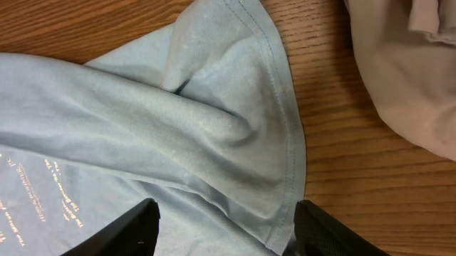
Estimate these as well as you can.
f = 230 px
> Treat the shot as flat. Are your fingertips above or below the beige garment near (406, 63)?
below
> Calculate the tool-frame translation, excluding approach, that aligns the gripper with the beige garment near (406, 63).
8.1cm to the right; 5.4cm up
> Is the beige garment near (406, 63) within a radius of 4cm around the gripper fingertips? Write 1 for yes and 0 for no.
0
